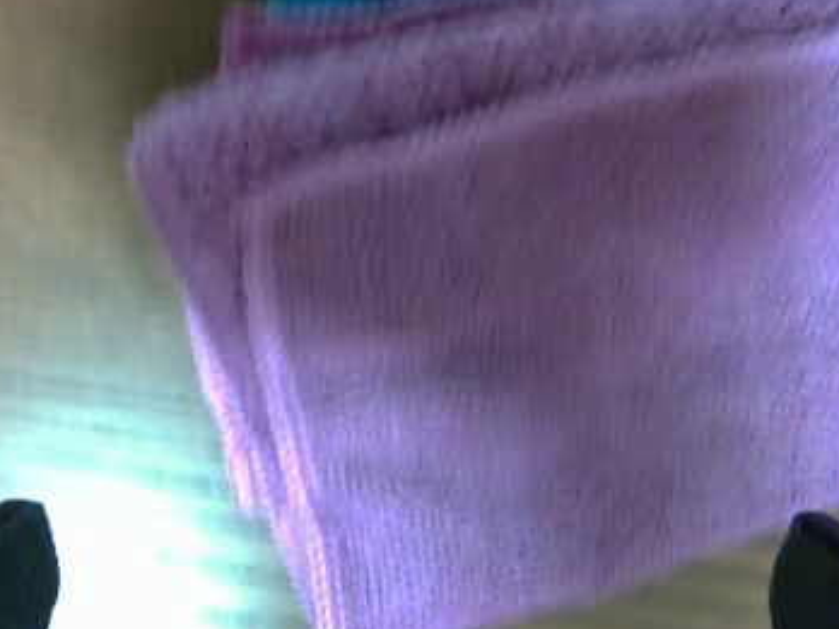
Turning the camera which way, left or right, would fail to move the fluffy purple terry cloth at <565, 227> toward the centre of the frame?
Left
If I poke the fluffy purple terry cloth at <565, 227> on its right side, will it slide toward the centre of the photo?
Yes
